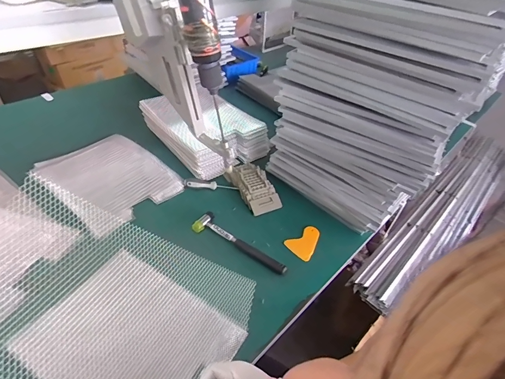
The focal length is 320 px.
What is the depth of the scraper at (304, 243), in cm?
78.1
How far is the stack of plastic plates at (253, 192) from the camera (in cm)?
88.0
